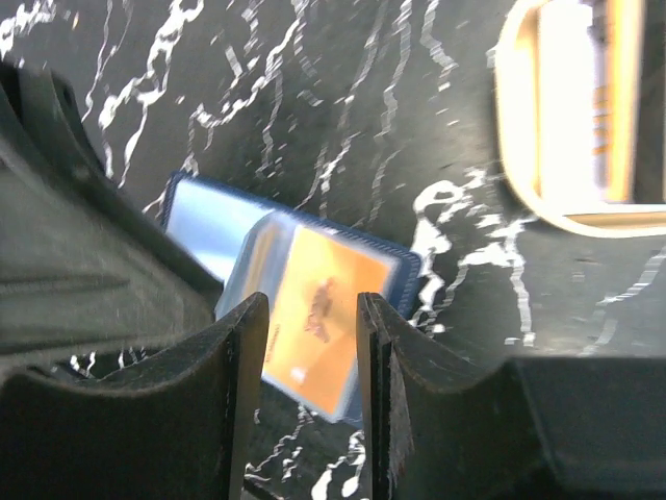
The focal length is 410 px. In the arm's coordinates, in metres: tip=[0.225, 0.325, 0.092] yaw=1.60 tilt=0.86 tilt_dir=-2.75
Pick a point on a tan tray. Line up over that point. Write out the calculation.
Tan tray: pixel (518, 161)
Spot straight below the gripper: (357, 278)
Offset right in the image ≈ 0.071 m
Offset up in the image ≈ 0.053 m
Image right, in the arm's axes = (cos(yaw), sin(yaw)) = (cos(1.60), sin(1.60)) = (-0.029, 1.000)
Image up, in the arm's axes = (-sin(yaw), cos(yaw)) = (-1.000, -0.029)
Move = offset right × image right + offset up × image up = 0.071 × (-0.029, 1.000) + 0.053 × (-1.000, -0.029) = (-0.055, 0.069) m
Goal = tip + move = (0.225, 0.325) + (-0.055, 0.069) = (0.170, 0.394) m
Length of the move = √((-0.055)² + 0.069²) = 0.088 m
Lined up to begin with (within 0.02 m)? 0.088 ≥ 0.02, so no
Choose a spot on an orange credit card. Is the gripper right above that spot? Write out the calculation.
Orange credit card: pixel (310, 351)
Spot straight below the gripper: (357, 278)
Offset right in the image ≈ -0.025 m
Offset up in the image ≈ -0.040 m
Image right, in the arm's axes = (cos(yaw), sin(yaw)) = (cos(1.60), sin(1.60)) = (-0.029, 1.000)
Image up, in the arm's axes = (-sin(yaw), cos(yaw)) = (-1.000, -0.029)
Move = offset right × image right + offset up × image up = -0.025 × (-0.029, 1.000) + (-0.040) × (-1.000, -0.029) = (0.041, -0.024) m
Goal = tip + move = (0.225, 0.325) + (0.041, -0.024) = (0.266, 0.301) m
Length of the move = √(0.041² + (-0.024)²) = 0.048 m
Lined up (within 0.02 m)? 0.048 ≥ 0.02, so no
